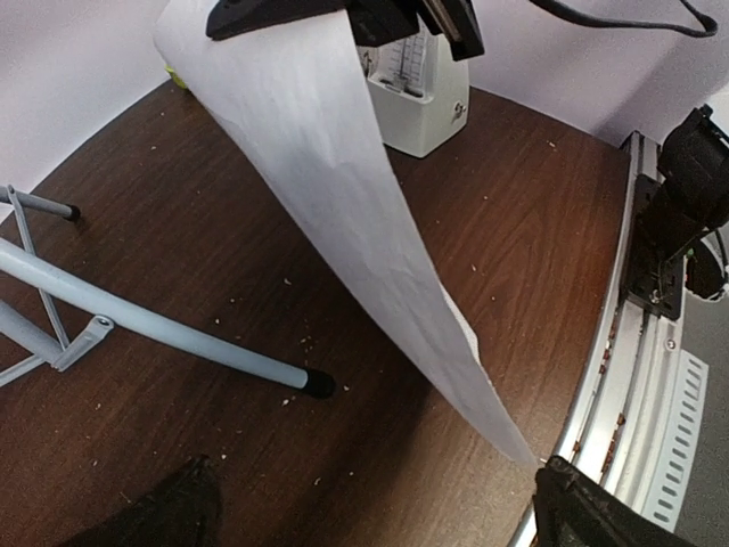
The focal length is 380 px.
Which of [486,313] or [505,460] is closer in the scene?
[505,460]

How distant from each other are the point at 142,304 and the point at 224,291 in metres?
0.083

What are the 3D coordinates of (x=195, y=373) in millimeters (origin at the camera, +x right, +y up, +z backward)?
(-139, -69, -271)

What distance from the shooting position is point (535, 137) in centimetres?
42.5

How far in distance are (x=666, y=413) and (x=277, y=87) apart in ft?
1.152

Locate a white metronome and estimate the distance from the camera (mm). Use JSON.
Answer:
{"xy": [424, 101], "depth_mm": 346}

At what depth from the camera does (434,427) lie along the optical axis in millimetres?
252

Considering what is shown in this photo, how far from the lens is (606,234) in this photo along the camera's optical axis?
0.344m

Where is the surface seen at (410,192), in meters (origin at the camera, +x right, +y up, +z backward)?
(0.035, 0.091, -0.369)

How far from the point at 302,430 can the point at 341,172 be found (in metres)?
0.196

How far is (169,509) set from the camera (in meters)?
0.067

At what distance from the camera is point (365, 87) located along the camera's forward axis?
0.326ft

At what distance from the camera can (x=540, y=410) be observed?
0.255 meters

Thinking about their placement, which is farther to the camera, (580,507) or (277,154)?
(277,154)

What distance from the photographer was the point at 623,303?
0.992ft

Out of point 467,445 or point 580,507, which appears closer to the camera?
point 580,507

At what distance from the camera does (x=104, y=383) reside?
263 millimetres

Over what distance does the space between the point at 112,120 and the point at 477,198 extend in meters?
0.561
